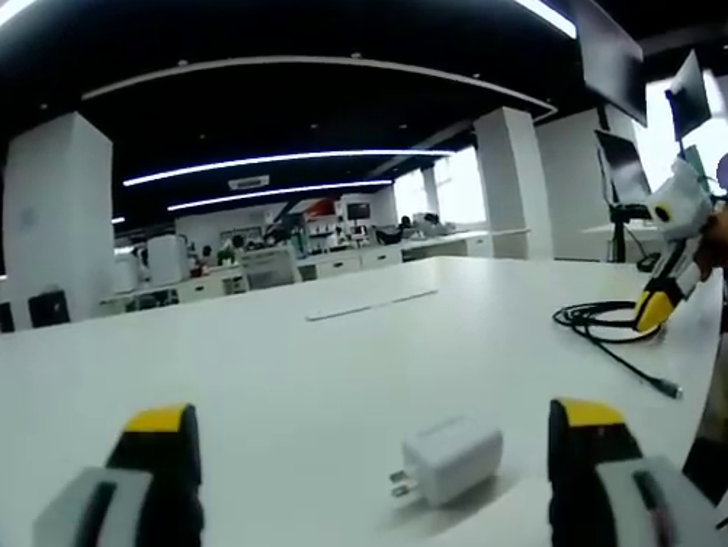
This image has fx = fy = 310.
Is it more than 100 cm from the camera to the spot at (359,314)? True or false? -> false
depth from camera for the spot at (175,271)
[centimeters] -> Somewhere near 219.2 cm.
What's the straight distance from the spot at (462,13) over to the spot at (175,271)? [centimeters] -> Roughly 343.5 cm.
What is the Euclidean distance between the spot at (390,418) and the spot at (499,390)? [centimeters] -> My estimate is 9.9 cm.
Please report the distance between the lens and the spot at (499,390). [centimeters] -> Looks like 23.9 cm.
